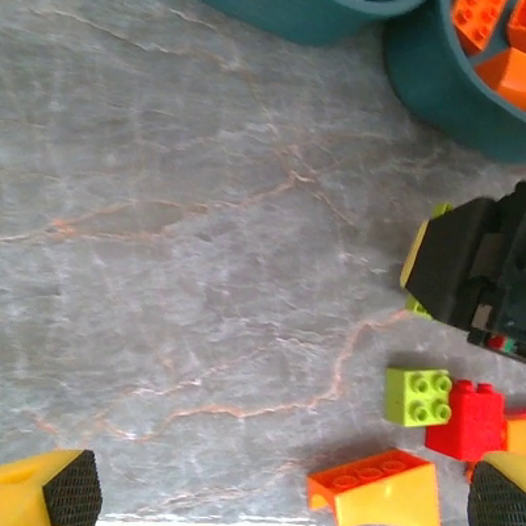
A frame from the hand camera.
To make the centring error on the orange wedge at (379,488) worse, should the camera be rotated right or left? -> left
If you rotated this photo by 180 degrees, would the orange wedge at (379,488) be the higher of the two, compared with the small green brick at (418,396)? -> yes
